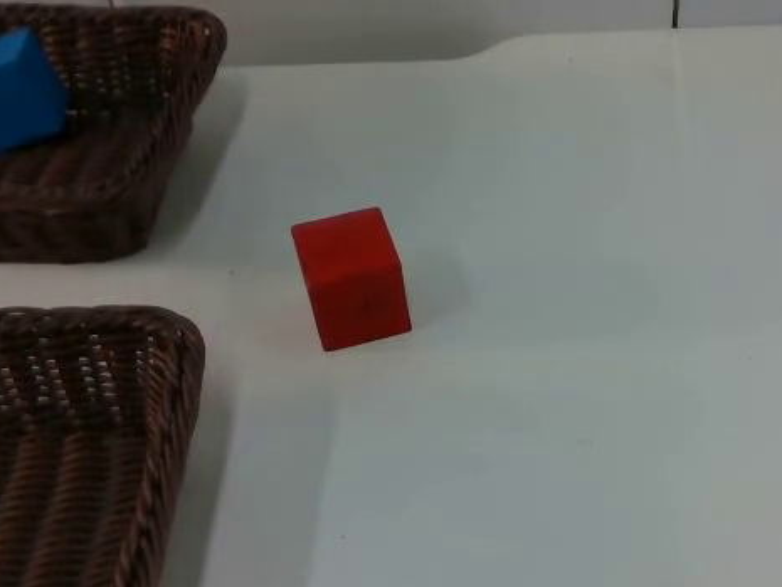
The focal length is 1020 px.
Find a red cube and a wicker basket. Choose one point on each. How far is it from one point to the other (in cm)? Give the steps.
Red cube: at (352, 269), depth: about 51.4 cm
Wicker basket: at (79, 399), depth: about 49.5 cm
Difference across the image: about 14.3 cm
Depth difference = 51.4 - 49.5 = 1.9 cm
Total distance = sqrt(difference across the image^2 + depth difference^2) = sqrt(14.3^2 + 1.9^2) = 14.4 cm
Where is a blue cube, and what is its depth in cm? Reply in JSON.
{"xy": [12, 96], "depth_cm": 62.0}
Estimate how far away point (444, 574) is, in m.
0.45
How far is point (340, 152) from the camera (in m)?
0.66
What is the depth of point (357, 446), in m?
0.50
